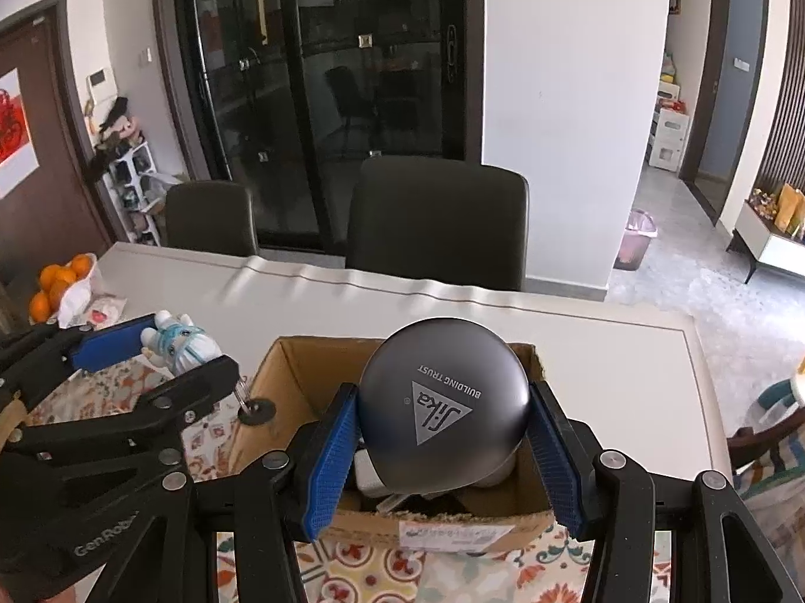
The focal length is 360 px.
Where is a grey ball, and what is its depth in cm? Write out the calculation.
Position in the image: (442, 408)
Opposite edges: (360, 430), (525, 375)
Span in pixels = √((525 - 360)² + (430 - 375)²) = 174 px
Actual span ≈ 5.2 cm
Depth = focal length × actual span / span in pixels = 360 × 5.2 / 174 = 10.8 cm
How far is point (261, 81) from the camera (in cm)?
130.2
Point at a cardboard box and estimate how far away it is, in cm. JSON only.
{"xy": [302, 371], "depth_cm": 33.0}
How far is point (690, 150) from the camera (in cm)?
257.8
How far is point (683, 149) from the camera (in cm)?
265.7
